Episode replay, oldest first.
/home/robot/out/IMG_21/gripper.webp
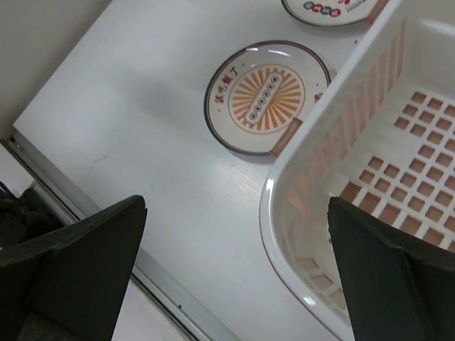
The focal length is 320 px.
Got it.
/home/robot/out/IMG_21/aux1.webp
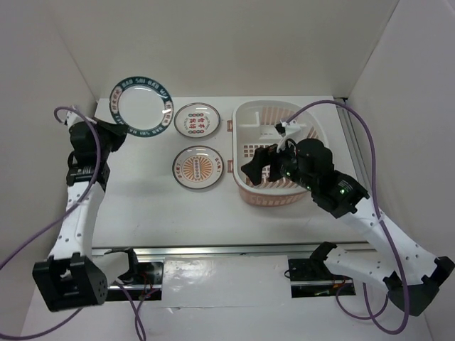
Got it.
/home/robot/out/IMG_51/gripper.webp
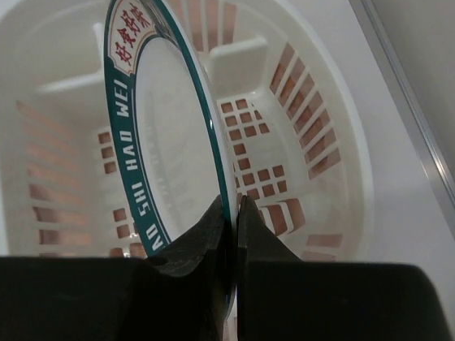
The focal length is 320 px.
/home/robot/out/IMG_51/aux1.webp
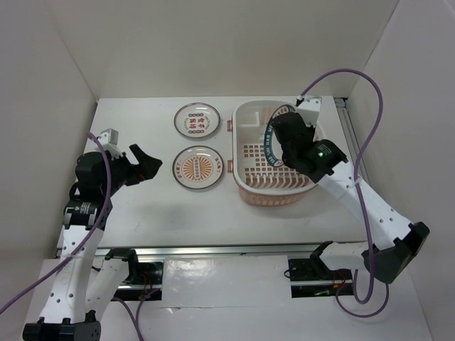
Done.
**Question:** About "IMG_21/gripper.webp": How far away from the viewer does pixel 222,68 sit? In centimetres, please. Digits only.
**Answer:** 52.5

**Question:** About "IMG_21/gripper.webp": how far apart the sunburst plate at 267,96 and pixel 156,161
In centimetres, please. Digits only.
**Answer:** 20.9

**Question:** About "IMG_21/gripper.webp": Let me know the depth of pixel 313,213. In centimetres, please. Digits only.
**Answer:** 39.3

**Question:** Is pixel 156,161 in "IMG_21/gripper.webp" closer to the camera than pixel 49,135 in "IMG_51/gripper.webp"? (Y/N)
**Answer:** N.

